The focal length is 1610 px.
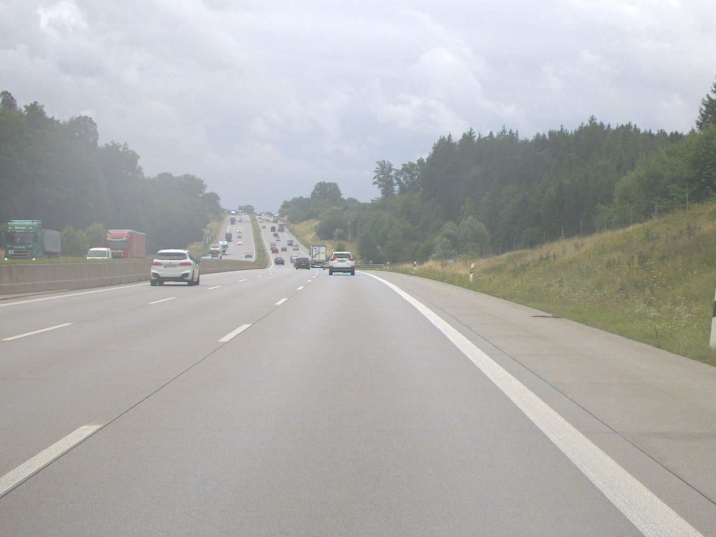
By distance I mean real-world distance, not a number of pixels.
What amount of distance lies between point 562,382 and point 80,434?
23.5ft

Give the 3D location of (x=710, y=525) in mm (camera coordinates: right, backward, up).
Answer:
(1938, -8799, -1406)

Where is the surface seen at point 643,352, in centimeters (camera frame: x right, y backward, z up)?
(423, -2373, -124)

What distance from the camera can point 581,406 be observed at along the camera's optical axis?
15650mm

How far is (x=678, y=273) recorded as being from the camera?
50.2 metres

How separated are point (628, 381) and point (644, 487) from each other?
837 cm

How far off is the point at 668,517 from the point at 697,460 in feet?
8.37

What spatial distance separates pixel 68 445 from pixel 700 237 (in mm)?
52002

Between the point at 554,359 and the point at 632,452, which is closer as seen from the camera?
the point at 632,452

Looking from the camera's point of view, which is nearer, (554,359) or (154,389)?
(154,389)

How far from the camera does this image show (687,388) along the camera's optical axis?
17.8m

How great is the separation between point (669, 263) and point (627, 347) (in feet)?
103

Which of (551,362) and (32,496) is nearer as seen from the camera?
(32,496)

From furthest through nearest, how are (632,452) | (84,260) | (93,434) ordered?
(84,260)
(93,434)
(632,452)

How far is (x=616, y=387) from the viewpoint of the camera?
17.7 meters

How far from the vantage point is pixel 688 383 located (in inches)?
725

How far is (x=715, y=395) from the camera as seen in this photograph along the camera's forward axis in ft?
55.5

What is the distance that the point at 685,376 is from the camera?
19.3m

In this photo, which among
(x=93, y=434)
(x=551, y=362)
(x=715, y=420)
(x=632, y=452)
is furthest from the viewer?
(x=551, y=362)

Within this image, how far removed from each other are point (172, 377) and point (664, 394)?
222 inches

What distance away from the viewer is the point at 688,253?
185 feet

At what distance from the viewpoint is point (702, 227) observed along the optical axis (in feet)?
204

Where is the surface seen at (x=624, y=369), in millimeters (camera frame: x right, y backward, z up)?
(3390, -20346, -1274)
